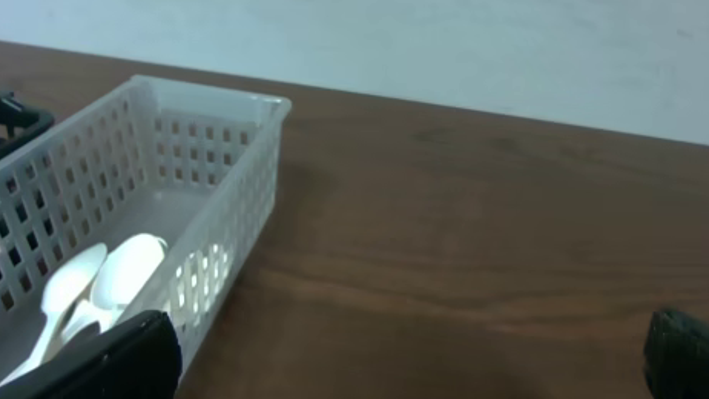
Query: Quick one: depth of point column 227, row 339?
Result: Around 30.4 cm.
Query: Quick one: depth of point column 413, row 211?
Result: Around 42.1 cm.
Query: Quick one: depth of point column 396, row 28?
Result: Around 56.3 cm.
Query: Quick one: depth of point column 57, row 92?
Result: Around 54.6 cm.
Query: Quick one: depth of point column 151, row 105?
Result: Around 38.0 cm.
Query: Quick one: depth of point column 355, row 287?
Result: Around 34.3 cm.
